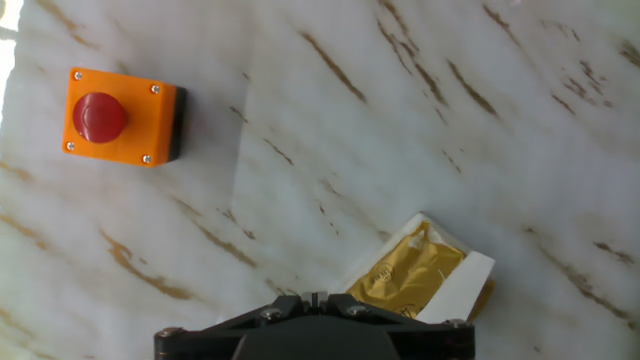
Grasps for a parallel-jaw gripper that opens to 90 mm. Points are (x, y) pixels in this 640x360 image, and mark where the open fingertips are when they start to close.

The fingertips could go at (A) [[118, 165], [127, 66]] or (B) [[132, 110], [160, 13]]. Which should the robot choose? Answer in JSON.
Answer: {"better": "A", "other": "blocked"}

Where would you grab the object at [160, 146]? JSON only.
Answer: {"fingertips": [[116, 165], [136, 69]]}

